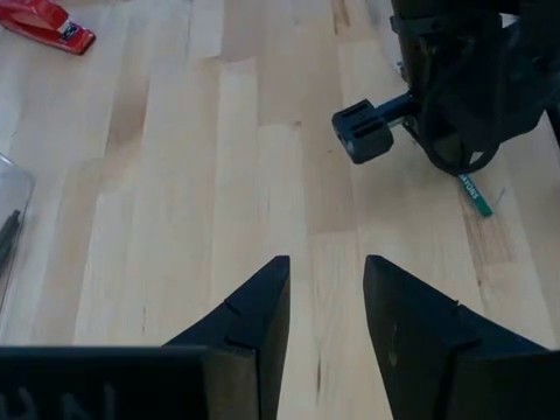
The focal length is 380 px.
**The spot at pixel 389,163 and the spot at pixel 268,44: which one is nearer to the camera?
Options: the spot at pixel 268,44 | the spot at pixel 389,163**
the spot at pixel 389,163

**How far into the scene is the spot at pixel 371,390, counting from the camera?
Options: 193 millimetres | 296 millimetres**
296 millimetres

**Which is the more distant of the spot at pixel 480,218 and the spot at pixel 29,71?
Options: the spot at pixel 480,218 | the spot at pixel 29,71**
the spot at pixel 29,71

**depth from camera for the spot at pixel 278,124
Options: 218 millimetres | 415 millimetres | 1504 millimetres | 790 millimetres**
415 millimetres

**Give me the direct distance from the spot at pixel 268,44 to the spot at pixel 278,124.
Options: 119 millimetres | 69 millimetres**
119 millimetres

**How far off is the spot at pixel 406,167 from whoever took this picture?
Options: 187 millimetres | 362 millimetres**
362 millimetres

